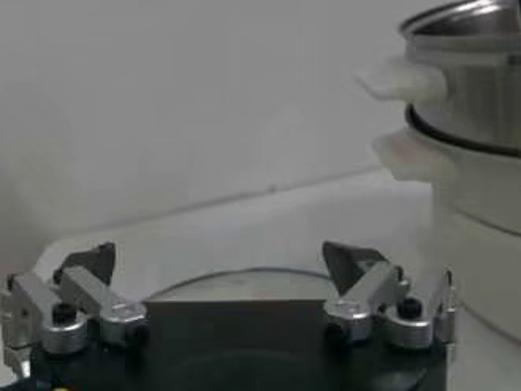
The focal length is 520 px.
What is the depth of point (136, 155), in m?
0.727
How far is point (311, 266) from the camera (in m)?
0.520
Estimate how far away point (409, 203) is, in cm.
59.9
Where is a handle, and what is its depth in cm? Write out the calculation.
Position in the image: (407, 81)
Edge pixels: (357, 79), (445, 79)
Size in pixels = 445 - 357 = 88 px
Actual size ≈ 6.4 cm
Depth = focal length · actual size / size in pixels = 520 · 6.4 / 88 = 37.8 cm
